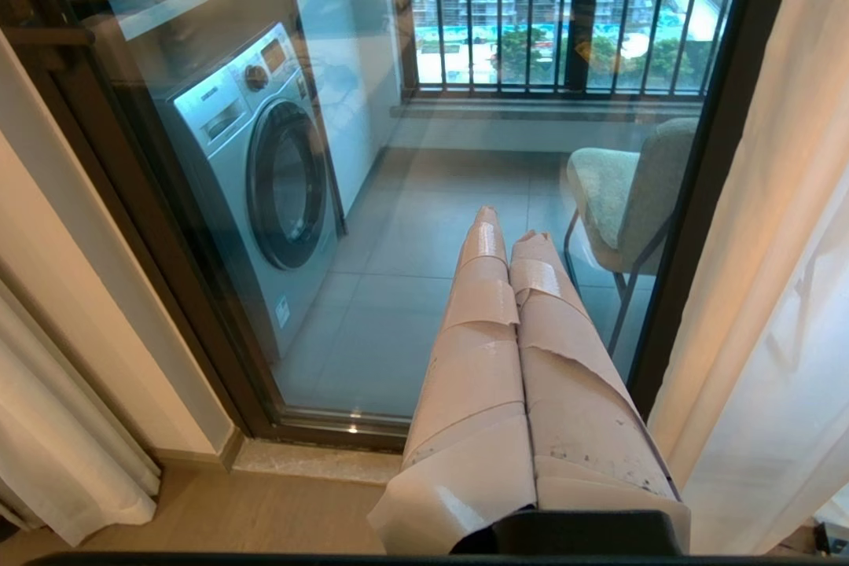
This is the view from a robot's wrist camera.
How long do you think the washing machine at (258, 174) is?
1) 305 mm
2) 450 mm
2
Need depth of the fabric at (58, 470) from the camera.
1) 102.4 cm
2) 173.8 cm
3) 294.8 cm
1
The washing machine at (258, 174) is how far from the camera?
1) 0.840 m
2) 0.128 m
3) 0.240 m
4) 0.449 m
1
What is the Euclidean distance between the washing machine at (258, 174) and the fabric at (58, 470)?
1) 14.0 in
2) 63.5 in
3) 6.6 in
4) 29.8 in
4
